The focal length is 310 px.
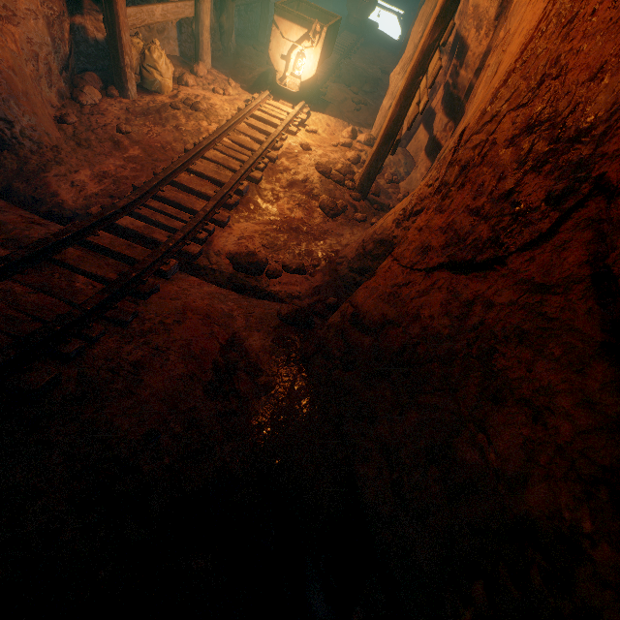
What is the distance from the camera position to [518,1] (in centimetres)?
286

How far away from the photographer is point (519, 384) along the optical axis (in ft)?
4.03

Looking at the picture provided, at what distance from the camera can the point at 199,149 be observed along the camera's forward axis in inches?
175

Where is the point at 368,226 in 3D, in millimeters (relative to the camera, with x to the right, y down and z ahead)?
(917, -1310, 4848)

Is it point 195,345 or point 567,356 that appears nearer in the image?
point 567,356

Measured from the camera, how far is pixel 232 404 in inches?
86.7

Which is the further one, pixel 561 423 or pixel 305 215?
pixel 305 215

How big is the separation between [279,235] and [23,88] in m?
3.36

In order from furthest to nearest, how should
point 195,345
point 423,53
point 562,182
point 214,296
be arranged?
1. point 423,53
2. point 214,296
3. point 195,345
4. point 562,182

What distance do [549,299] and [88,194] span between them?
174 inches

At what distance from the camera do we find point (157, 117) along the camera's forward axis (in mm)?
4961

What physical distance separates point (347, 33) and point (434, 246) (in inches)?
584

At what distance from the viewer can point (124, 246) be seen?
299cm

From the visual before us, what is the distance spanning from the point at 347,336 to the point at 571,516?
1.48 metres

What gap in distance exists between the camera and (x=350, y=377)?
210 centimetres

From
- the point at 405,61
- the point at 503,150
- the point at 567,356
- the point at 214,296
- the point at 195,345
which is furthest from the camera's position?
the point at 405,61

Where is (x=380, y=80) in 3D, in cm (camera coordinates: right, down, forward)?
(237, -772, 1045)

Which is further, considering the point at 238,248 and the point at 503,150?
the point at 238,248

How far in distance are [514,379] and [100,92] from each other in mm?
6791

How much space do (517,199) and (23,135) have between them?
5047 mm

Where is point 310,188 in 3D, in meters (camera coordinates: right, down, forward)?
(0.01, -1.94, 4.94)

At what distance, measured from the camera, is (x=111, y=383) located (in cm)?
196

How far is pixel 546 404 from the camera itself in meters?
1.09
